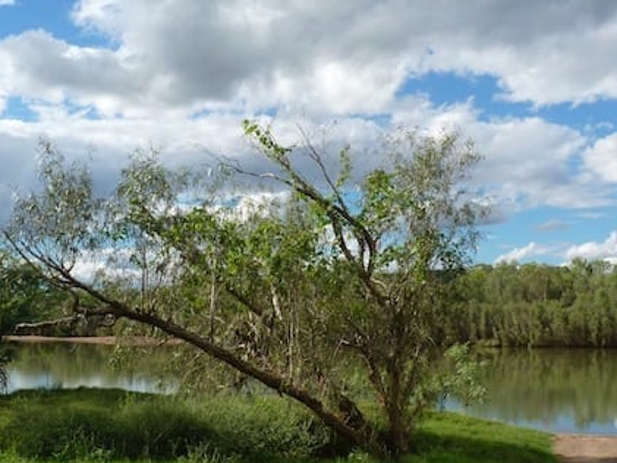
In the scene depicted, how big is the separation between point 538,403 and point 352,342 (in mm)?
23179

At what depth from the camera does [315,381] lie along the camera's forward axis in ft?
46.1

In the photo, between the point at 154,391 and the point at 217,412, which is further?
the point at 154,391

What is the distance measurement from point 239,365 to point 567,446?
33.1 ft

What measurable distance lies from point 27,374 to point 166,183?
34.9 metres

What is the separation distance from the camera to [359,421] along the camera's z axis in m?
14.9

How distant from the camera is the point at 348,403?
48.3ft

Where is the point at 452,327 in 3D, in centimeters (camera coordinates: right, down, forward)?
(278, 187, 1563)

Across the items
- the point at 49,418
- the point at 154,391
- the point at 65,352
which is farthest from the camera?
the point at 65,352

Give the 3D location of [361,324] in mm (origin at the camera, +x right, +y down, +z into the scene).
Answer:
(949, 1685, 14494)

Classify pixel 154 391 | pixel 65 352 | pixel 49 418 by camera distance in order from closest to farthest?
1. pixel 49 418
2. pixel 154 391
3. pixel 65 352

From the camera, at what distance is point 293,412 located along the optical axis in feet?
48.6

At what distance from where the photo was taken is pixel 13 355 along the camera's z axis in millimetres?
29859

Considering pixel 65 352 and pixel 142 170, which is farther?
pixel 65 352

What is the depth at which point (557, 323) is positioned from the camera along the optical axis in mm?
79840

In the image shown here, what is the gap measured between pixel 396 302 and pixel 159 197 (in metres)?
4.67

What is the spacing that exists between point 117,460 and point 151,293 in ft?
10.1

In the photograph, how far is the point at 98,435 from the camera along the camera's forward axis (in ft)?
43.9

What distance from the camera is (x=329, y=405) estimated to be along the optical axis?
14.6 meters

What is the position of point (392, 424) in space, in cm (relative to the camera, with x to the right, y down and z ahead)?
(153, 353, 1461)

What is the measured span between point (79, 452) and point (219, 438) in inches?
90.8

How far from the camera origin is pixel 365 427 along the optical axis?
14.8 meters
